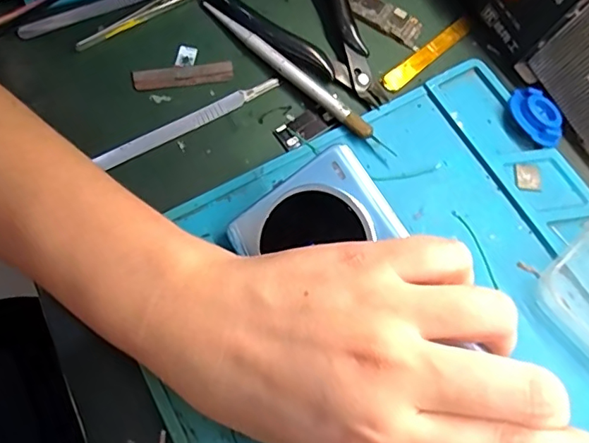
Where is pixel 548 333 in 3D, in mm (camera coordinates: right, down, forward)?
(124, 54, 275)

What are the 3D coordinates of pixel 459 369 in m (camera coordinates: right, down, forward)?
(0.053, 0.048, 0.181)

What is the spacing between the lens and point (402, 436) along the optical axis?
0.177m

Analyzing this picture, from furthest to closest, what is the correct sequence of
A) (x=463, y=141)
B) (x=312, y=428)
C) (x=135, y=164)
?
(x=463, y=141) → (x=135, y=164) → (x=312, y=428)

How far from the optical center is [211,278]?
0.201 meters

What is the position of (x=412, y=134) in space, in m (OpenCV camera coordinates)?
(0.066, -0.050, 0.296)

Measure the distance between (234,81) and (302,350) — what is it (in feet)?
0.552

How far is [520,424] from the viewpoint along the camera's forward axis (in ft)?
0.606

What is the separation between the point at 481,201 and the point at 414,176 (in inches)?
1.47

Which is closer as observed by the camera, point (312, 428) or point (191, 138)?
point (312, 428)

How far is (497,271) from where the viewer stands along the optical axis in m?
0.280

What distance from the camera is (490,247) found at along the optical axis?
283 mm

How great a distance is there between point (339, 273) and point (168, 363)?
0.073 meters

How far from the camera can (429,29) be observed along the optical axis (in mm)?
321

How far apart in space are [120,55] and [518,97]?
233 millimetres

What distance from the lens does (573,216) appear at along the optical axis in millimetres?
292

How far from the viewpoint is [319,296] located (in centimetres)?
19.6

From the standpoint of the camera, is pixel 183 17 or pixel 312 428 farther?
pixel 183 17

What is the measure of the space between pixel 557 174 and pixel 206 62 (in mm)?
208

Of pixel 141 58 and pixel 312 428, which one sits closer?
pixel 312 428

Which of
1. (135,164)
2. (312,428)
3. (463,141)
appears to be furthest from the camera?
(463,141)

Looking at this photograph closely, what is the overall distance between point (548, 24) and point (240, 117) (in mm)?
172

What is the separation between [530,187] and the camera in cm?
29.4
